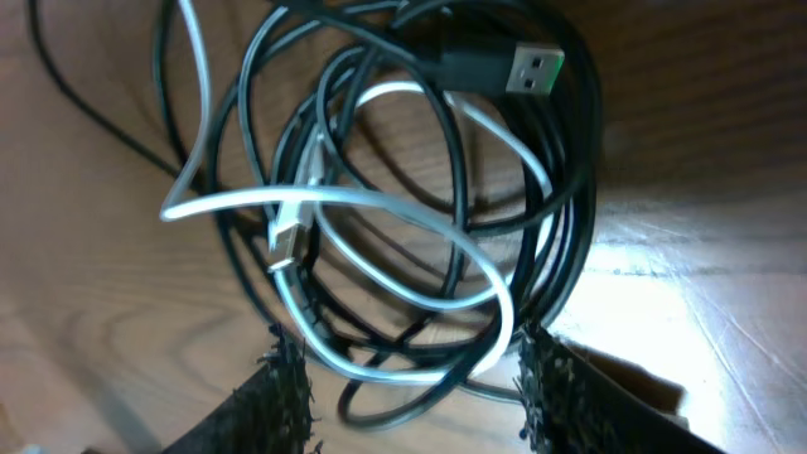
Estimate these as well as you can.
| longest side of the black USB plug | 0.029 metres |
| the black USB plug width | 0.013 metres |
